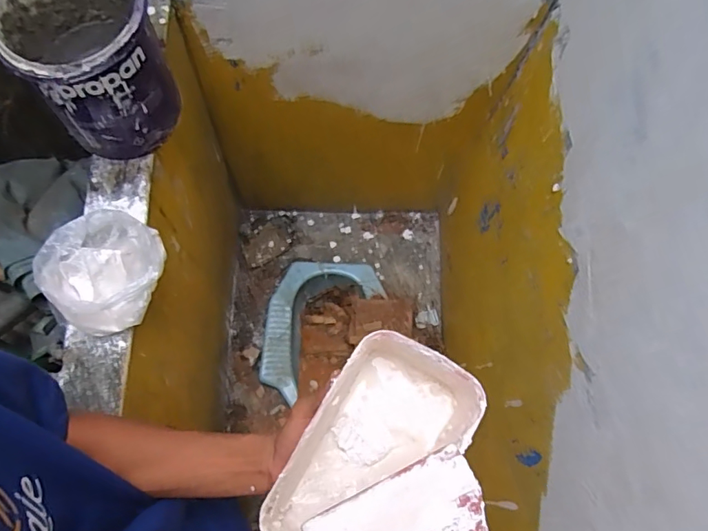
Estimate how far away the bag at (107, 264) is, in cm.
64.8
